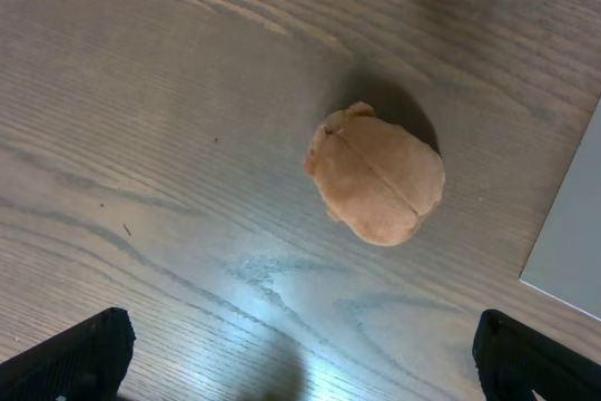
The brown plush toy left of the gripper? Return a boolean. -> false
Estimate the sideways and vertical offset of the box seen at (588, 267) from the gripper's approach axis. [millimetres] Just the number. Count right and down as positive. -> 197, 75
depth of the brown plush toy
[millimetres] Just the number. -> 248
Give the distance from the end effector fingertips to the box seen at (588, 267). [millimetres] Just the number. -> 246
